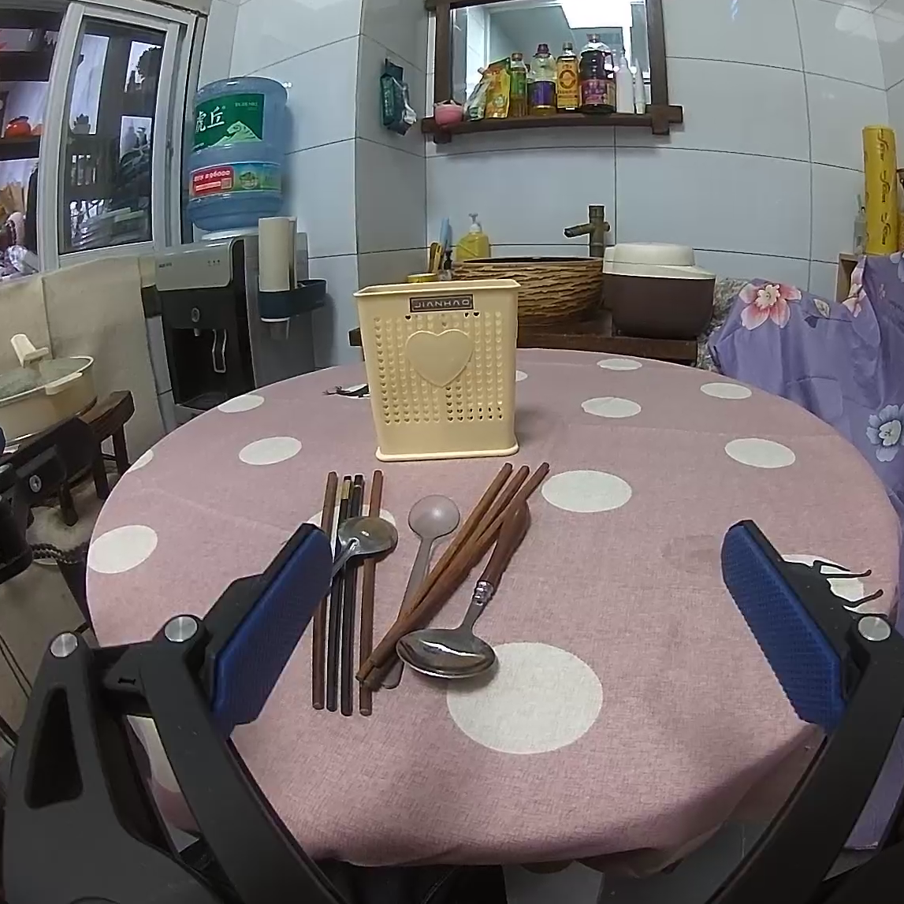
the depth move for the basket basin at (537, 286) to reach the brown handle at (504, 551), relative to the camera, is closer
toward the basket basin at (537, 286), the camera-relative depth direction for the small metal spoon at (365, 536): farther
Taking the small metal spoon at (365, 536) as reference, the basket basin at (537, 286) appears on the right side in the photo.
